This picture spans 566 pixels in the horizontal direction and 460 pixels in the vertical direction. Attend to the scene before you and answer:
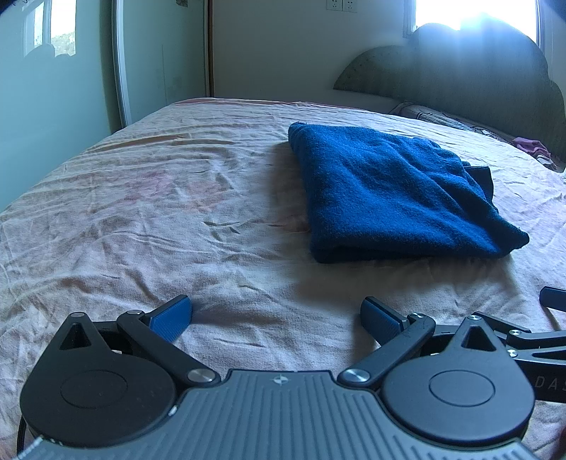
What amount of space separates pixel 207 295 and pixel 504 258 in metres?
0.249

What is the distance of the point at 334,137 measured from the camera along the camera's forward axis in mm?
260

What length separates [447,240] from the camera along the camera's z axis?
160 mm

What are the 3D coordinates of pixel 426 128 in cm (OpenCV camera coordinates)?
(38.3, -28.1, 56.1)

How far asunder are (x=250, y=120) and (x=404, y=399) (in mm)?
521

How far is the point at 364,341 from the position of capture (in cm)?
12.9

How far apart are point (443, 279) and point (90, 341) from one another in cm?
20.4

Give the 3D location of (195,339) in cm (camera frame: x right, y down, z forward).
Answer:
(-4.4, 5.4, 13.0)

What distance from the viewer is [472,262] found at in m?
0.172

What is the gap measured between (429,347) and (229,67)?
1.680 meters

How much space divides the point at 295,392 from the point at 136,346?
0.054 meters

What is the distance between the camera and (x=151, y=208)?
0.729 ft

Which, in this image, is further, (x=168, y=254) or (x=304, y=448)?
(x=168, y=254)

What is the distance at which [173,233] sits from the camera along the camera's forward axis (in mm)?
196

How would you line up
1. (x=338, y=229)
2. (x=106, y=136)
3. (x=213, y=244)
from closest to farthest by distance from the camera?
(x=338, y=229), (x=213, y=244), (x=106, y=136)

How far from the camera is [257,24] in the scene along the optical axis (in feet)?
3.768

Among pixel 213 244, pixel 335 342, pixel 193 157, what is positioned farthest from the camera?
pixel 193 157

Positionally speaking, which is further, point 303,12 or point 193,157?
point 303,12

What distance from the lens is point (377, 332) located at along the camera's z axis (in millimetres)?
117

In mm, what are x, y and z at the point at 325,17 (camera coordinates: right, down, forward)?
(268, -1218, 1069)

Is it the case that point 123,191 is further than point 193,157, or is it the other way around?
point 193,157

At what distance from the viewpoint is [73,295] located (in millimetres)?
136

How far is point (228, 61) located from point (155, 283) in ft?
5.246
